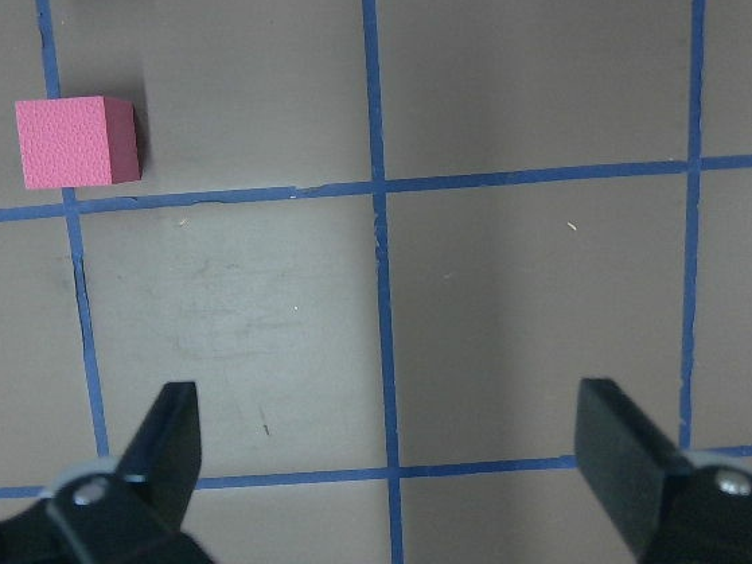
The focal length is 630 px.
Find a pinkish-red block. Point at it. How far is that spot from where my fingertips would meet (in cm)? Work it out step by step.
Where the fingertips would meet: pixel (387, 391), depth ≈ 15.9 cm
Pinkish-red block: pixel (78, 140), depth ≈ 42.0 cm
Forward = object depth − fingertip depth = 42.0 − 15.9 = 26.1 cm
Right of the fingertips ≈ -18.7 cm
Down from the fingertips ≈ -10.4 cm
Total distance = √(forward² + right² + down²) = √(26.1² + (-18.7)² + (-10.4)²) = 33.7 cm
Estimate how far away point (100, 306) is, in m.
0.501
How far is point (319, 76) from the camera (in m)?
0.469
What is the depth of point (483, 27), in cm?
46.2
